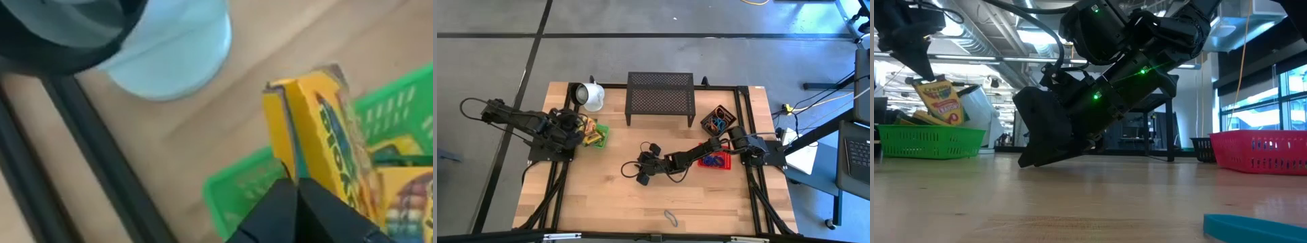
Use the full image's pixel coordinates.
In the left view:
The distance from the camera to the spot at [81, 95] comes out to 31 cm.
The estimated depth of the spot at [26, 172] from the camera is 31 cm.
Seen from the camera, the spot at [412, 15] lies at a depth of 29 cm.
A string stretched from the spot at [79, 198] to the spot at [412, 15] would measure 28 cm.
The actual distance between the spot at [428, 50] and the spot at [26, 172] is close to 31 cm.
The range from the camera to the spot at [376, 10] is 29 cm.
